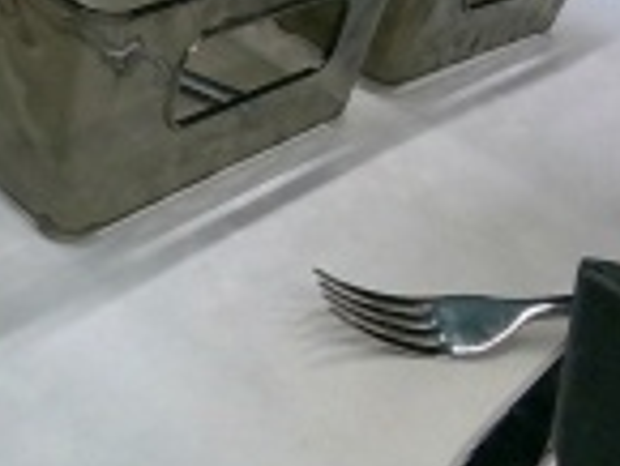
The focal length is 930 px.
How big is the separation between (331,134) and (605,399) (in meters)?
0.274

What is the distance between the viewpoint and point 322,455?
0.238 m

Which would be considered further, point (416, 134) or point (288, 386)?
point (416, 134)

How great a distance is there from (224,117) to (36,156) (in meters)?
0.065

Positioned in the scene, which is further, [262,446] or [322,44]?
[322,44]

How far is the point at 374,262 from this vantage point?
1.005 ft

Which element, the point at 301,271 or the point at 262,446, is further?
the point at 301,271

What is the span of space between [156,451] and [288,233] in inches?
4.09

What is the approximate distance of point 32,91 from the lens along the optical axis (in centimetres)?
24.8

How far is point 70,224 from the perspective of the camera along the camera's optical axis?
0.875ft

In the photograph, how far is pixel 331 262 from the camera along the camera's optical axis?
11.80 inches

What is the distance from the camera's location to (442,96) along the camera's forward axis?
0.411 m

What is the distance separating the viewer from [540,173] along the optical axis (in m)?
0.383

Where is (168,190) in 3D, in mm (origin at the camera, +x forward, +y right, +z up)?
(295, -46, 14)

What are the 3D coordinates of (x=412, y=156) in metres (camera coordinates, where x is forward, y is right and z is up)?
(0.366, 0.037, 0.029)

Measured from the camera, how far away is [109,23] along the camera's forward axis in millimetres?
225

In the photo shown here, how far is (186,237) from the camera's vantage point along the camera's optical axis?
0.289 meters

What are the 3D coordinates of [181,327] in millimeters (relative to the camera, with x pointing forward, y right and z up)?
(258, -37, -26)

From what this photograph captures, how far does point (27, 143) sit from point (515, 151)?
20.9cm

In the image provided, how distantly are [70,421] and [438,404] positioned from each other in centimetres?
10.3

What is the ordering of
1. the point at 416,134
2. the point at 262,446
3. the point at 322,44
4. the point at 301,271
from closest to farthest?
the point at 262,446 < the point at 301,271 < the point at 322,44 < the point at 416,134

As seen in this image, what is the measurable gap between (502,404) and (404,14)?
17.0cm

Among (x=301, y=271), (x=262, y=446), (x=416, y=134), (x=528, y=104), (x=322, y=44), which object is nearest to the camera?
(x=262, y=446)
